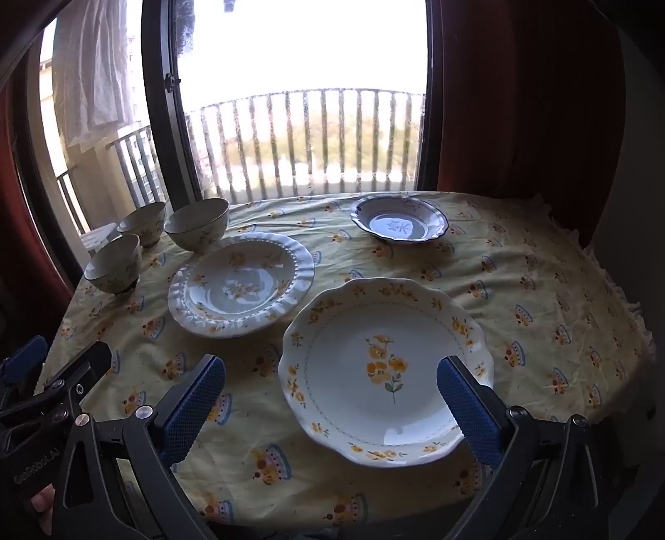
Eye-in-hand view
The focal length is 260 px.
So how far away from us is point (278, 341) in this picture? Reply in plain English.
Looks like 11.2 inches.
What's the distance from my viewpoint to point (150, 150)? Reply in plain English.
That's 65.6 inches.
From the camera, how far is point (217, 104)? Reply in plain English.
21.7 inches, roughly.
Which one is less deep in the scene, point (367, 492) or point (167, 310)? Reply in plain English.
I'd say point (367, 492).
Which is closer to where the photo was taken from, point (307, 101) or point (408, 347)? Reply in plain English.
The closer one is point (408, 347).
How far is point (278, 341) from point (408, 347)? Reply in plain English.
Just about 5.8 inches.
